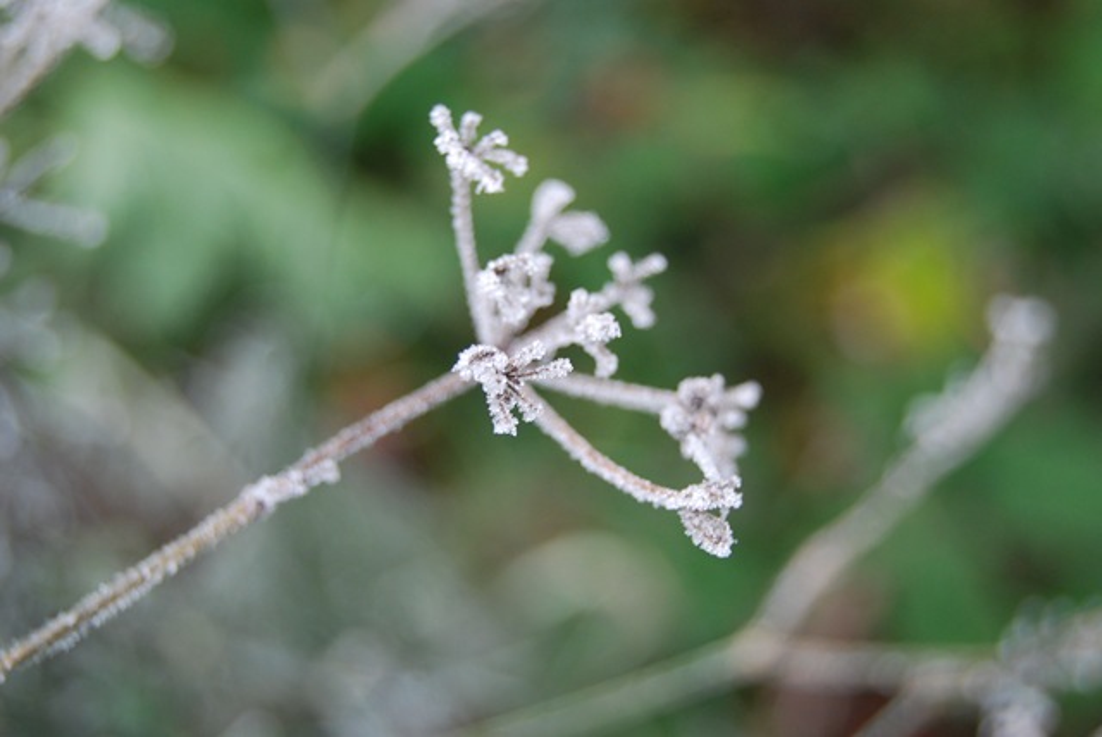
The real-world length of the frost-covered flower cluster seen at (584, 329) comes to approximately 5 cm.
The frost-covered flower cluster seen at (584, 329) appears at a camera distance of 18 cm.
